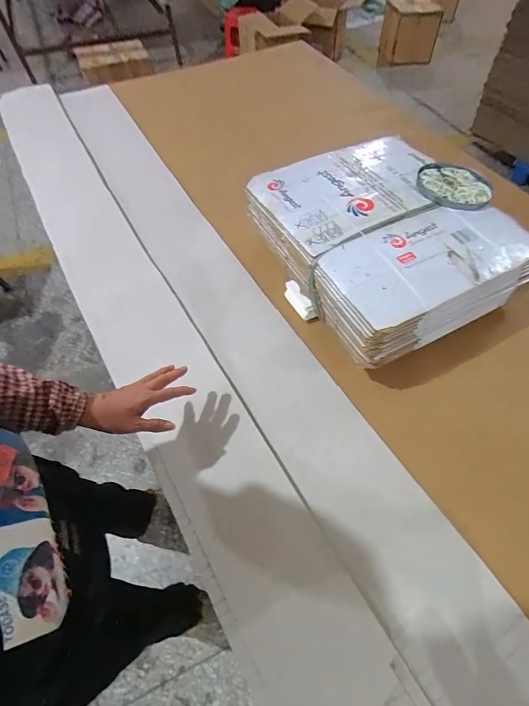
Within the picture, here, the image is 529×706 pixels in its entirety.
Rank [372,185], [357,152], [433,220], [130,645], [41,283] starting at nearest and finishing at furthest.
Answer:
[130,645] < [433,220] < [372,185] < [357,152] < [41,283]

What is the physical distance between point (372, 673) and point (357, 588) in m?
0.100

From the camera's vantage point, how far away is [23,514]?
0.814 ft

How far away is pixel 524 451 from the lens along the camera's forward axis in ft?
2.038

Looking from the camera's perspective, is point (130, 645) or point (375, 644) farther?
point (130, 645)

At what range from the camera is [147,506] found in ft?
4.172

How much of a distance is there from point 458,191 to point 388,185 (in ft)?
0.490

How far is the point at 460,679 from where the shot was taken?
15.96 inches

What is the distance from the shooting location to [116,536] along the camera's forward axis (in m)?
1.222

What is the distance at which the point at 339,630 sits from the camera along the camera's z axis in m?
0.449

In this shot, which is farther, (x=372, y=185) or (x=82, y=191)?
(x=82, y=191)

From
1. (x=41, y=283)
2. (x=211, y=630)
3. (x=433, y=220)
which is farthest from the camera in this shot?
(x=41, y=283)

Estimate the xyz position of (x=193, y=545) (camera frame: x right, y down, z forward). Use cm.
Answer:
(-10.7, 30.3, 53.8)

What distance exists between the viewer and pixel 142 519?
124.9cm

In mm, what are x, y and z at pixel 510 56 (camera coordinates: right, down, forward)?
(1384, -1629, 2002)

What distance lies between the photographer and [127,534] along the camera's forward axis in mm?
1220

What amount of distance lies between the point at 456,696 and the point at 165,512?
3.473 feet

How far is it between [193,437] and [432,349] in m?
0.508

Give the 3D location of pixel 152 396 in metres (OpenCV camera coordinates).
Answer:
(-0.158, 0.067, 0.531)

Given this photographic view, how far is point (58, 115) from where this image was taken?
141.4cm

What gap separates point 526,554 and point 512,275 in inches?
21.12

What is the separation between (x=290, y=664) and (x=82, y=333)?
1.770m

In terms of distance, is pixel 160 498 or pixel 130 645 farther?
pixel 160 498
